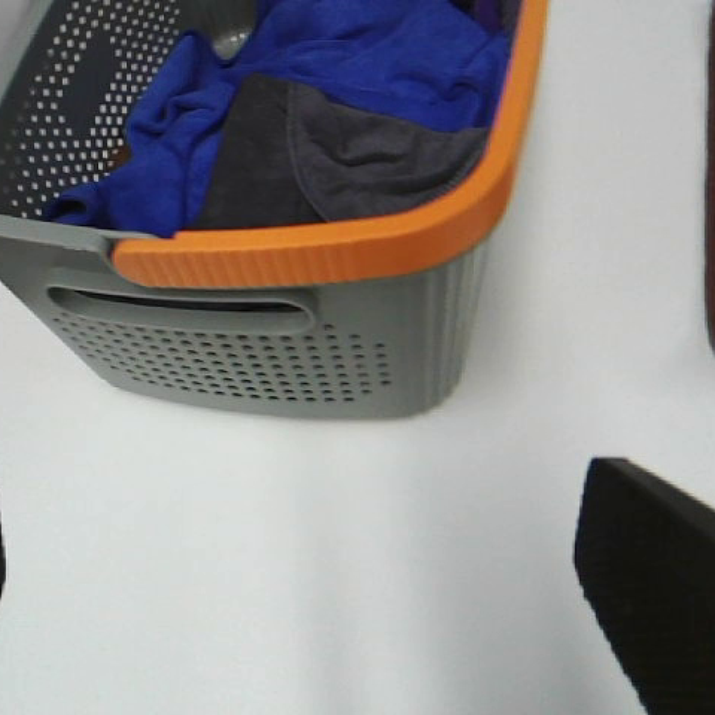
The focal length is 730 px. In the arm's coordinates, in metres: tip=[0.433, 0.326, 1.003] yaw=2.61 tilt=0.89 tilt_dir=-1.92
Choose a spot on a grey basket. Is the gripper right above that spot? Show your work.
Grey basket: at (367, 349)
Where the gripper would land: (392, 660)
Gap right in the image ~ 0.002 m
Gap up in the image ~ 0.121 m
Image right, in the arm's axes = (cos(yaw), sin(yaw)) = (cos(2.61), sin(2.61)) = (-0.862, 0.507)
Image up, in the arm's axes = (-sin(yaw), cos(yaw)) = (-0.507, -0.862)
Move = gap right * image right + gap up * image up = 0.002 * (-0.862, 0.507) + 0.121 * (-0.507, -0.862) = (-0.063, -0.103) m
Goal = tip + move = (0.433, 0.326) + (-0.063, -0.103) = (0.370, 0.223) m
Length of the move = sqrt((-0.063)**2 + (-0.103)**2) = 0.121 m
Lined up (within 0.02 m)? 0.121 >= 0.02, so no
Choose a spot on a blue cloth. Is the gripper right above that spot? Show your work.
Blue cloth: at (413, 60)
Where the gripper would land: (392, 660)
Gap right in the image ~ 0.040 m
Gap up in the image ~ 0.353 m
Image right, in the arm's axes = (cos(yaw), sin(yaw)) = (cos(2.61), sin(2.61)) = (-0.862, 0.507)
Image up, in the arm's axes = (-sin(yaw), cos(yaw)) = (-0.507, -0.862)
Move = gap right * image right + gap up * image up = 0.040 * (-0.862, 0.507) + 0.353 * (-0.507, -0.862) = (-0.213, -0.284) m
Goal = tip + move = (0.433, 0.326) + (-0.213, -0.284) = (0.220, 0.042) m
Length of the move = sqrt((-0.213)**2 + (-0.284)**2) = 0.355 m
Lined up (within 0.02 m)? 0.355 >= 0.02, so no
